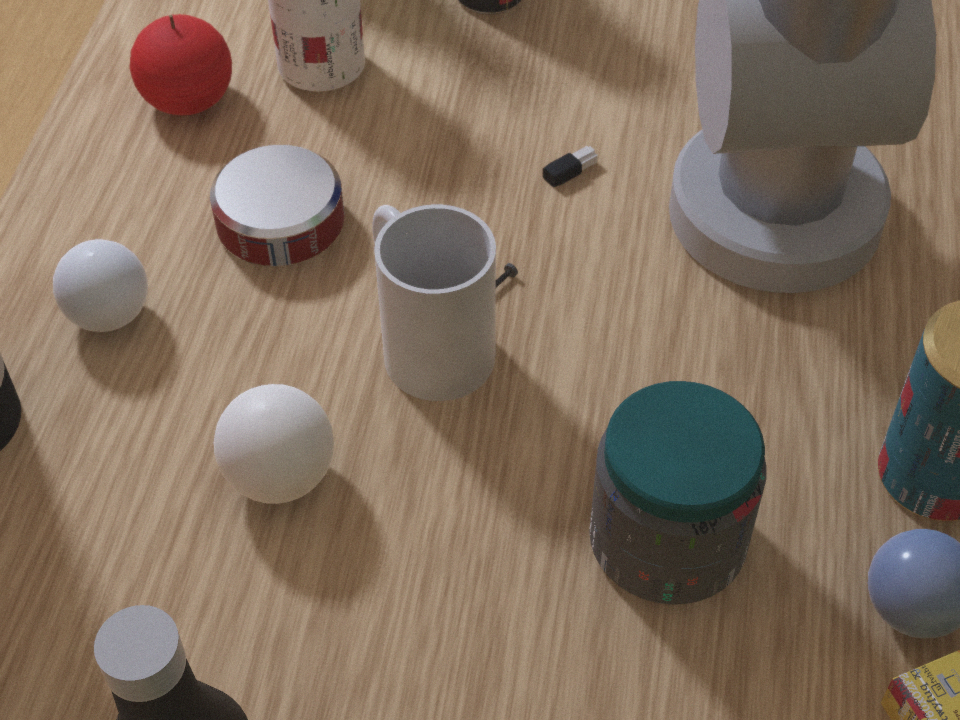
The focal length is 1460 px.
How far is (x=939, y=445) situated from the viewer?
77.4 cm

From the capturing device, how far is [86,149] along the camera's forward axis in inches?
40.13

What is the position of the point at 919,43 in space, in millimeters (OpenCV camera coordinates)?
(246, -177, 819)

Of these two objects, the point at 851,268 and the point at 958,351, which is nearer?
the point at 958,351

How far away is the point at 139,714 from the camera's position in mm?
537

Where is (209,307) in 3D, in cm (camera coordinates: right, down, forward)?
(-17.1, -3.3, 92.8)

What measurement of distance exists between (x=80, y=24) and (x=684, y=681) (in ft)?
6.147

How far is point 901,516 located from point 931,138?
1.051 ft

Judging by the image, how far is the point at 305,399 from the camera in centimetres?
80.9

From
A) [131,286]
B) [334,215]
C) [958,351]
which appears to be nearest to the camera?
[958,351]

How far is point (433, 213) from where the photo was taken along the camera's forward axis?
2.784ft

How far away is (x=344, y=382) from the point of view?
89.0cm

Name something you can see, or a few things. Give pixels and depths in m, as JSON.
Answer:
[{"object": "can", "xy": [277, 205], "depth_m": 0.935}, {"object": "plug", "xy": [569, 166], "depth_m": 0.990}]

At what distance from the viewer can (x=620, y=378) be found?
0.891m

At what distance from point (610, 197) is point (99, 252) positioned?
1.106ft

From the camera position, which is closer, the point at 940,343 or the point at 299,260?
the point at 940,343

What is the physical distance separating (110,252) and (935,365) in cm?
48.0

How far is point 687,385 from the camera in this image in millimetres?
767
